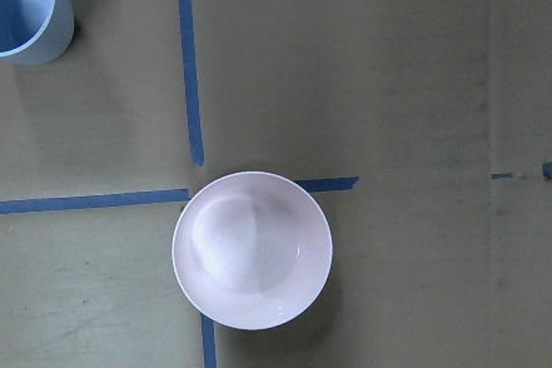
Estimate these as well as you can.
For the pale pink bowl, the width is 121 mm.
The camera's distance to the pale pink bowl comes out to 473 mm.
